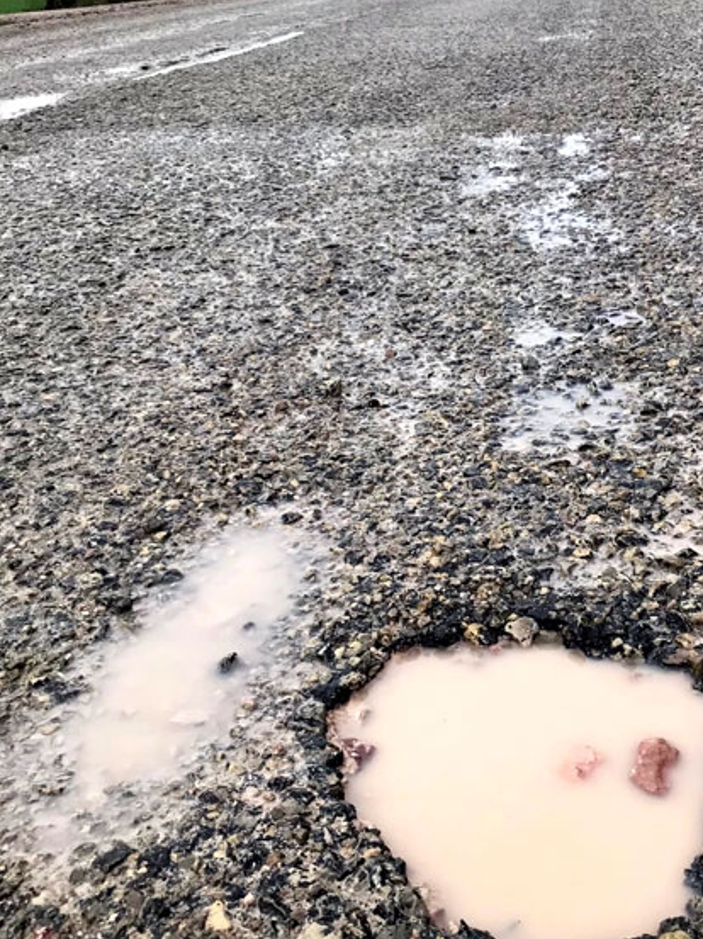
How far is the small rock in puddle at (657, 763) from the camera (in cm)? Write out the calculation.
Endpoints: (662, 738), (645, 794)
True span ≈ 7.3 cm
Apparent span = √((662 - 645)² + (794 - 738)²) = 59 px
Focal length ≈ 890 px
Distance from the camera = focal length × true span / apparent span = 890 × 7.3 / 59 = 110.1 cm
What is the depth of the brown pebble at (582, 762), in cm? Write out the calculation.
Endpoints: (594, 748), (568, 781)
True span ≈ 5.2 cm
Apparent span = √((594 - 568)² + (781 - 748)²) = 42 px
Distance from the camera = focal length × true span / apparent span = 890 × 5.2 / 42 = 110.2 cm
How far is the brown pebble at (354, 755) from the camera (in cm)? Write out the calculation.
Endpoints: (339, 750), (375, 750)
True span ≈ 4.7 cm
Apparent span = 375 - 339 = 36 px
Distance from the camera = focal length × true span / apparent span = 890 × 4.7 / 36 = 116.2 cm
